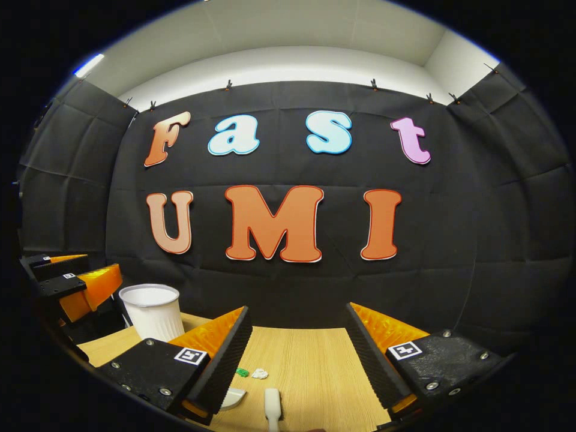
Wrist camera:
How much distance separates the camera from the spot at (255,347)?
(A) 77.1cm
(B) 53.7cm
(B)
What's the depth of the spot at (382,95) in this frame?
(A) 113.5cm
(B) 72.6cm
(B)
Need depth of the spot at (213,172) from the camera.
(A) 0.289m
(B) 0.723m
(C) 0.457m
(B)
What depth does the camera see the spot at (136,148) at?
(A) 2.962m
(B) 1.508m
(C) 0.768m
(C)
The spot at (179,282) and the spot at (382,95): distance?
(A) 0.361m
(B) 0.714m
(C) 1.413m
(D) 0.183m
(C)
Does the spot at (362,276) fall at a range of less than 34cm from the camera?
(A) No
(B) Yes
(A)
